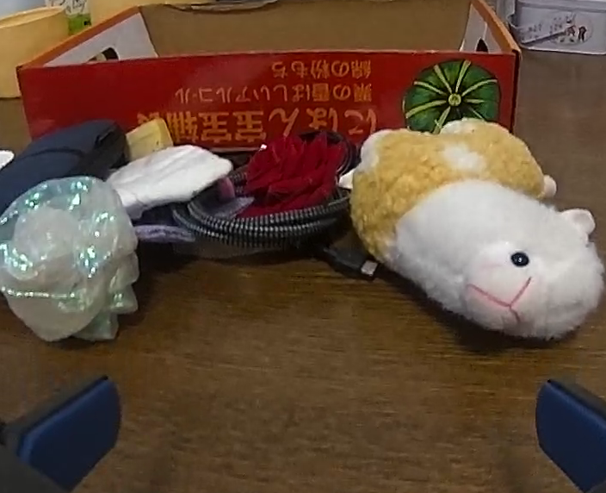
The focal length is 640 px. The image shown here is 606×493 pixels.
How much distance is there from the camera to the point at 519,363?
0.751 ft

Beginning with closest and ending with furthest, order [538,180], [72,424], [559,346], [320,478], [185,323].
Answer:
[72,424] → [320,478] → [559,346] → [185,323] → [538,180]

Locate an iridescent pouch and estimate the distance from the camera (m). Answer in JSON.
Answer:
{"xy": [67, 259], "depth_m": 0.227}

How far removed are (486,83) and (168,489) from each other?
28.4cm

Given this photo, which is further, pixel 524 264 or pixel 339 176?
pixel 339 176

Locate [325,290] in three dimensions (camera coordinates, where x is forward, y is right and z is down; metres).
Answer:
(0.278, 0.010, 0.019)

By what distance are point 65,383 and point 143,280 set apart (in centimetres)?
7.1

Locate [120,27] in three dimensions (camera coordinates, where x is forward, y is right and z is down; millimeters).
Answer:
(546, -168, -199)

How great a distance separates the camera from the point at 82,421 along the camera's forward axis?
114mm

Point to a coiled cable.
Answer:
(268, 230)

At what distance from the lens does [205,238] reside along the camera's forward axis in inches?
11.56

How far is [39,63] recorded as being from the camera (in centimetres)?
41.7

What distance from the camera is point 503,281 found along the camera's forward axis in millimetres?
211

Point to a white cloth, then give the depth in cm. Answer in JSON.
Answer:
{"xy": [170, 173], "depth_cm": 30.8}

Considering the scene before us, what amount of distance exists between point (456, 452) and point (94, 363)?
14.3 cm

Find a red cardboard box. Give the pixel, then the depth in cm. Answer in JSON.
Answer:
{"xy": [269, 104], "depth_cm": 38.5}

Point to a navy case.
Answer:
(37,177)

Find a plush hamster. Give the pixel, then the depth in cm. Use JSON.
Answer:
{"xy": [476, 225], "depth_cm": 23.0}

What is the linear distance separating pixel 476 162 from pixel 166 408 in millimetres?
157

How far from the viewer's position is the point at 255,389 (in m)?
0.23

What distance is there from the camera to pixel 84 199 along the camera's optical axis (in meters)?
0.24

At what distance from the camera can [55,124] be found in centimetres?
41.2

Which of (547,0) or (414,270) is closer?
(414,270)
